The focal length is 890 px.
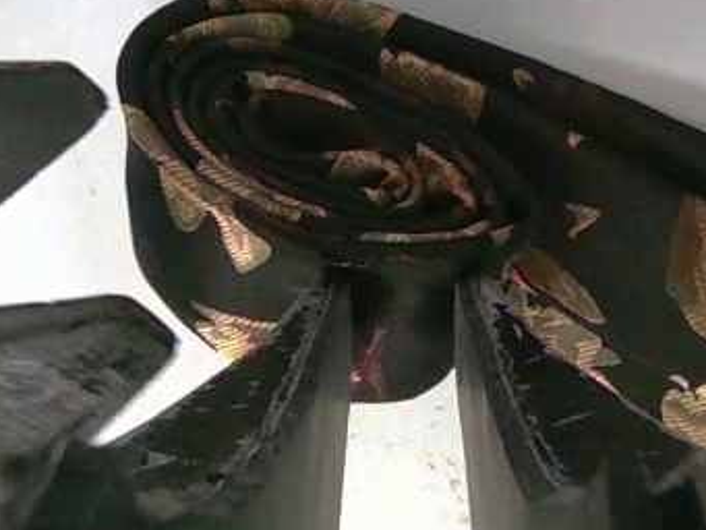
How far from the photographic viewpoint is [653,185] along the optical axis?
133mm

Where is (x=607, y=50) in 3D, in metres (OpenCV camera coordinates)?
(0.041, -0.034, 0.138)

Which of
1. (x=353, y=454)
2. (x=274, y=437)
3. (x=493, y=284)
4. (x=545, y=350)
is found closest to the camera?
(x=274, y=437)

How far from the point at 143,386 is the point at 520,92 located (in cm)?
7.4

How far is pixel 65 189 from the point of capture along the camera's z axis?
25.8cm

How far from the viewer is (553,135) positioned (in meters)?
0.140

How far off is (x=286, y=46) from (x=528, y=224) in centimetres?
5.3

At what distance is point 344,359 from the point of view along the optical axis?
0.140m

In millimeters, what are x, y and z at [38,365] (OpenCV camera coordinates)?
(-40, 13, 118)

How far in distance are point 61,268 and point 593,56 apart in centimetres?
19.4

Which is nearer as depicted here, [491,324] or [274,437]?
[274,437]

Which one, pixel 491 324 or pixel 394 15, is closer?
pixel 491 324

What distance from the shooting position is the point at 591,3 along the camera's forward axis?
135mm

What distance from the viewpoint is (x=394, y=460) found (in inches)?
8.86

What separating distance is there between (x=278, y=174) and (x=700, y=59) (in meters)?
0.068

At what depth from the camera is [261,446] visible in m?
0.082

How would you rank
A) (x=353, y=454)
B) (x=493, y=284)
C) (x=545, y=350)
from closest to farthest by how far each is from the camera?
1. (x=545, y=350)
2. (x=493, y=284)
3. (x=353, y=454)

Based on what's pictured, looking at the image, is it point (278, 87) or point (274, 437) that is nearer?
point (274, 437)

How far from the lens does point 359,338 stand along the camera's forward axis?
14.8 centimetres

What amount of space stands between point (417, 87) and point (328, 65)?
0.054 ft

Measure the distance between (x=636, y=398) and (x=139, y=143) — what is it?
9.2 centimetres

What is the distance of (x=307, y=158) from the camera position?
0.149 metres

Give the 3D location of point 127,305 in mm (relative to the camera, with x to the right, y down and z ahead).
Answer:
(-30, 5, 123)
